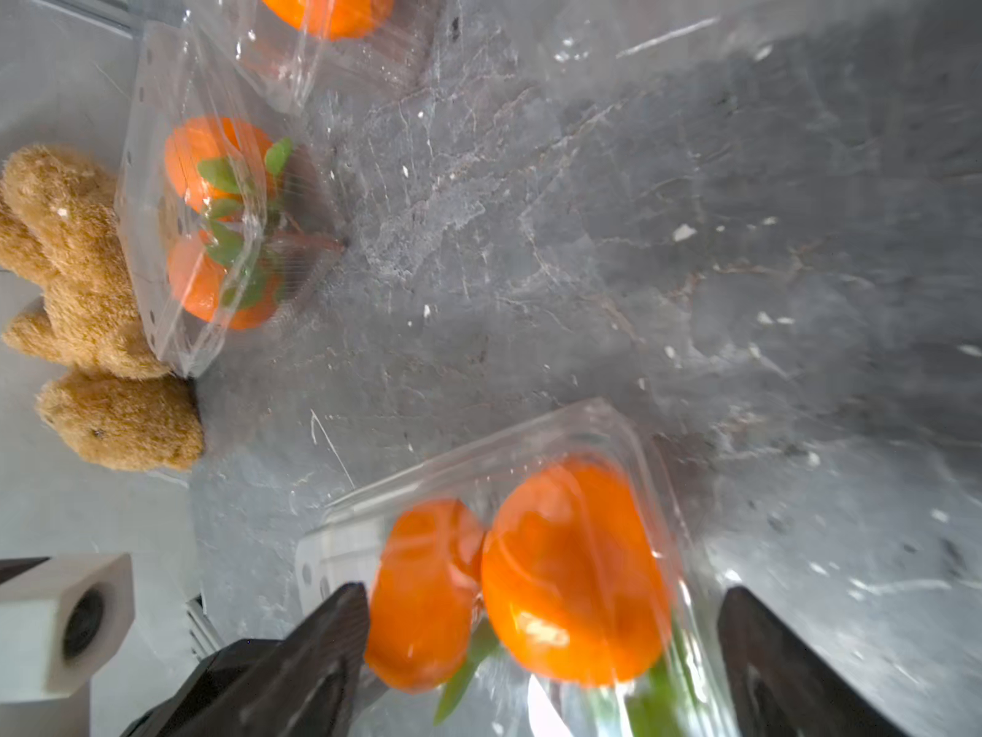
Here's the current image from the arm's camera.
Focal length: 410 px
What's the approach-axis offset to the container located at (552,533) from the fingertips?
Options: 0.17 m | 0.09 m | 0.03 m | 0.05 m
0.03 m
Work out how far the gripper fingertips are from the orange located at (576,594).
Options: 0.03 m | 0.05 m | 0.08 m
0.03 m
